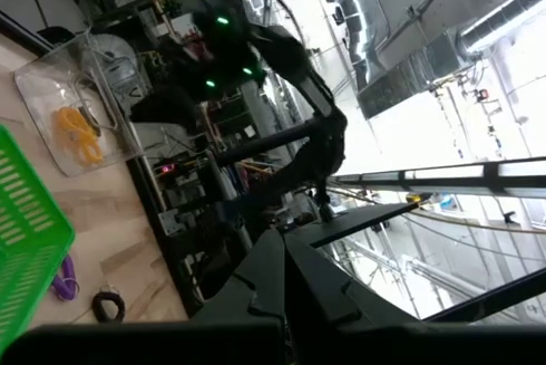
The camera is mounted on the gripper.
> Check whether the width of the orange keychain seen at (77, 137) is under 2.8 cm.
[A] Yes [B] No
[B] No
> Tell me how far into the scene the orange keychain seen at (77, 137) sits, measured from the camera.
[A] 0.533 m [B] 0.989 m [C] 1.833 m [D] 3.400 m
[A] 0.533 m
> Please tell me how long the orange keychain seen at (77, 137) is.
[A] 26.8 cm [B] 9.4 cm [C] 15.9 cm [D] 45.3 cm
[B] 9.4 cm
